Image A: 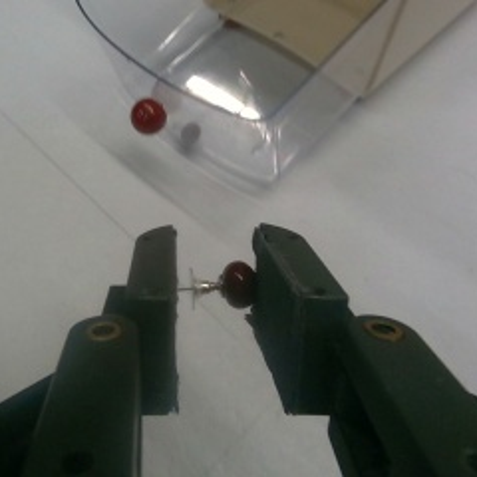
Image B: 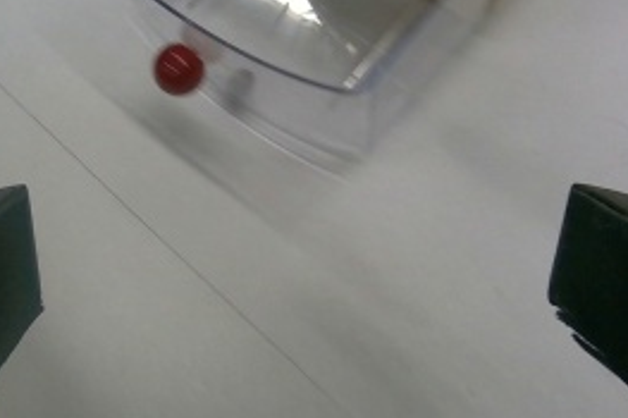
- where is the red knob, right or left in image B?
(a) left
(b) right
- (a)
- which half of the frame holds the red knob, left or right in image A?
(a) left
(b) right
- (a)
